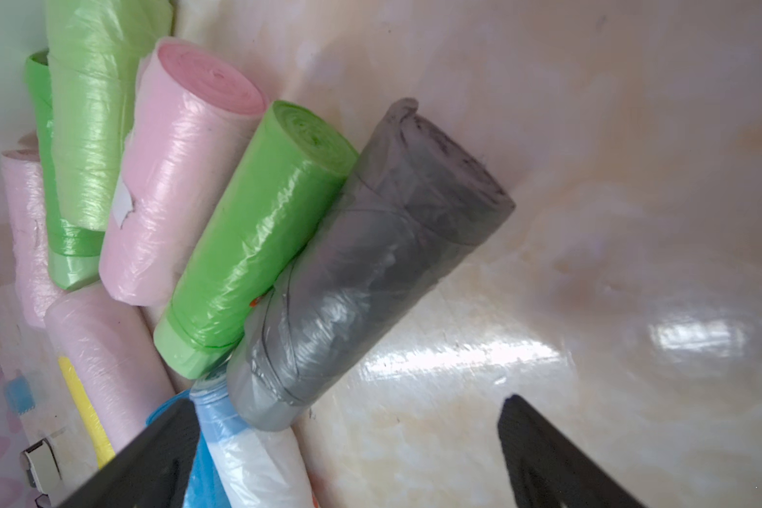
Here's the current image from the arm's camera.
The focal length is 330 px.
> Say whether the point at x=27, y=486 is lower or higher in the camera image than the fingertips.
Lower
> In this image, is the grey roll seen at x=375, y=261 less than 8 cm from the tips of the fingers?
Yes
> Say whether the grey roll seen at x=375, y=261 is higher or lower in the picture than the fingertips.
Higher
